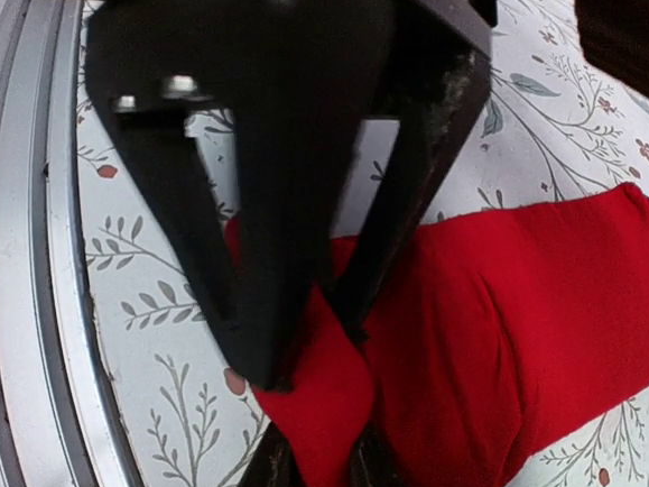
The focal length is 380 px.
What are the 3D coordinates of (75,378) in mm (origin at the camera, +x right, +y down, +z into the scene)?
(-76, 42, 95)

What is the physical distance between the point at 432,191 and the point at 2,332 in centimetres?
14.1

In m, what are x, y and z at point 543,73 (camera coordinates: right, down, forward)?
(0.121, -0.093, 0.173)

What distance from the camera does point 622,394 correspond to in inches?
4.11

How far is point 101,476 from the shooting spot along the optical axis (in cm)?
8.5

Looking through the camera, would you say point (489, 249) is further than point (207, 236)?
Yes

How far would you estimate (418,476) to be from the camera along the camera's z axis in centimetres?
8.8

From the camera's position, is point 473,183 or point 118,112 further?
point 473,183

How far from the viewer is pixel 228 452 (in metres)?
0.094

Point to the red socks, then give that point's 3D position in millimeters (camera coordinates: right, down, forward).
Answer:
(516, 319), at (59, 23, 107)

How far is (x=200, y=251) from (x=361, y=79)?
1.97 inches

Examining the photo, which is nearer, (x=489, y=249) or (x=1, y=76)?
(x=489, y=249)

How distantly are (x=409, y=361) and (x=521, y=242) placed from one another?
0.059 meters

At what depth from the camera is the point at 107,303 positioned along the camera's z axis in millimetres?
106

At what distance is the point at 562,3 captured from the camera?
0.719 feet

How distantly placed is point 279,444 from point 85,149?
126 mm

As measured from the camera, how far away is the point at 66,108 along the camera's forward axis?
0.133m

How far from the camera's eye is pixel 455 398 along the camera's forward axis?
95 millimetres
